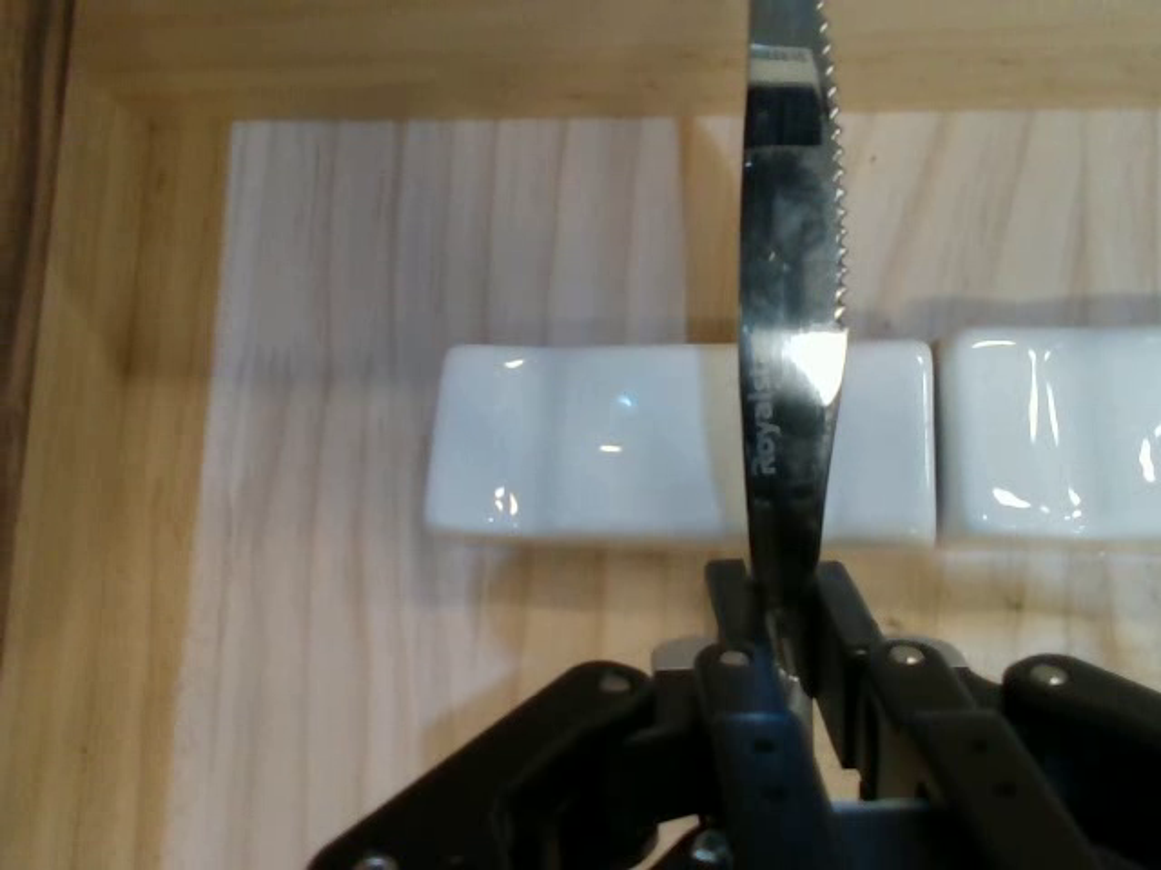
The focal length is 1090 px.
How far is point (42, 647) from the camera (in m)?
0.255
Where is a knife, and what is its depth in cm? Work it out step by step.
Position in the image: (791, 336)
Endpoints: (741, 307), (842, 307)
Apparent span = 842 - 741 = 101 px
Physical span ≈ 1.5 cm
Depth = focal length · physical span / apparent span = 1090 · 1.5 / 101 = 16.2 cm
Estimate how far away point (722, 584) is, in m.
0.177
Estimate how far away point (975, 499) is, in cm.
22.2
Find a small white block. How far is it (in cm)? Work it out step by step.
Position in the image: (1049, 412)
Endpoints: (1050, 330), (1050, 537)
Apparent span = 537 - 330 = 207 px
Physical span ≈ 4.3 cm
Depth = focal length · physical span / apparent span = 1090 · 4.3 / 207 = 22.6 cm
